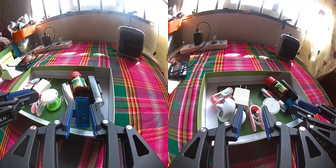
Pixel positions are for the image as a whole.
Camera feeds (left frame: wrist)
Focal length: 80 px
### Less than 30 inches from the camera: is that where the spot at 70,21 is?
yes

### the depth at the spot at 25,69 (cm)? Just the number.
27.0

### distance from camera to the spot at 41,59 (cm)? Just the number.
32.8

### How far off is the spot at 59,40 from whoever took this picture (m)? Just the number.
0.397

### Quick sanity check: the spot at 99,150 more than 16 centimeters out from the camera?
no

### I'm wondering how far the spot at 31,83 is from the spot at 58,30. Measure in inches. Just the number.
19.1

